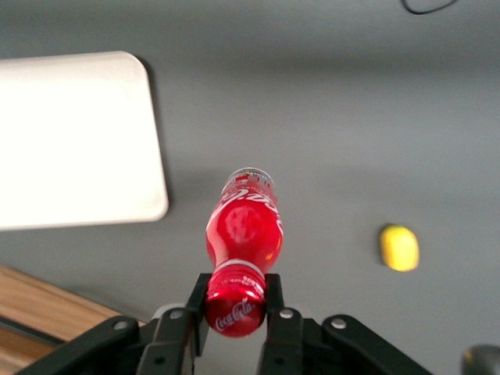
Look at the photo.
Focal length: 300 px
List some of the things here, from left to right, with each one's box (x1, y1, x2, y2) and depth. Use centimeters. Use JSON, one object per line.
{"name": "white tray", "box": [0, 52, 168, 230], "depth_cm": 48.4}
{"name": "wooden board", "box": [0, 265, 120, 375], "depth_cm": 52.0}
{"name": "yellow block", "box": [380, 224, 420, 272], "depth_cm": 49.0}

